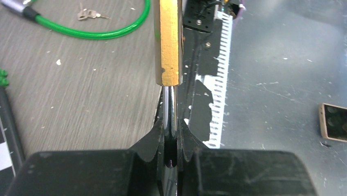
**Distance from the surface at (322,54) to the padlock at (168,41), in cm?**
54.2

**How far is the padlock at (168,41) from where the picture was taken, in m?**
0.083

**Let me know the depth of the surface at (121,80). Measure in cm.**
32.9

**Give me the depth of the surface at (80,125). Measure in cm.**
29.5

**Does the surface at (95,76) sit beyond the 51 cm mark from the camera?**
nope

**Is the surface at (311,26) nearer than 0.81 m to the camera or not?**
yep

